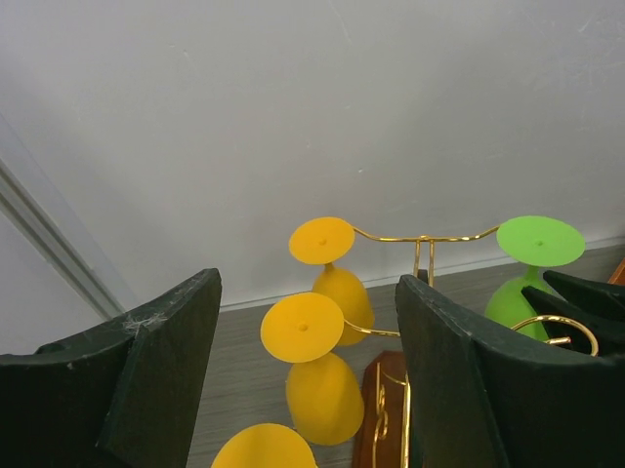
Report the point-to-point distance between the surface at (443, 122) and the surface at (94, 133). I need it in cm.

46.6

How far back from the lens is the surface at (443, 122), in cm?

52.2

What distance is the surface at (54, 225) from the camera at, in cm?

57.9

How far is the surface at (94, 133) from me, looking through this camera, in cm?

49.4

